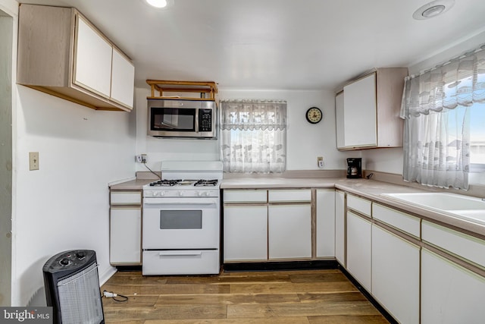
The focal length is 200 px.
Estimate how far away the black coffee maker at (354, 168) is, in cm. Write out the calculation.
Edges: (354, 157), (354, 178)
True span ≈ 26.8 cm
Span in the image = 178 − 157 = 21 px
Distance from the camera = focal length × true span ÷ span in the image = 200 × 26.8 ÷ 21 = 255.2 cm
